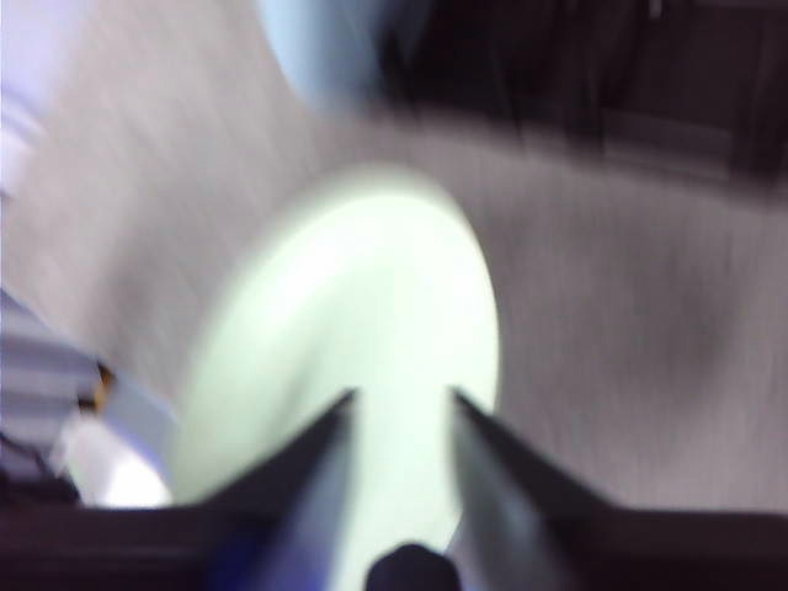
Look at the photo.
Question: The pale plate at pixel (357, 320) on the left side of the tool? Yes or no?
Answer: Yes.

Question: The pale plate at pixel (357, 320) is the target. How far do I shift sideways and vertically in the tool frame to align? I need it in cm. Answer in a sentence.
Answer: Move 2.4cm left and 4.9cm down.

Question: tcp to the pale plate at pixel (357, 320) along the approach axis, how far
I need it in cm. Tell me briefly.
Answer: 15.7cm from the fingertips.

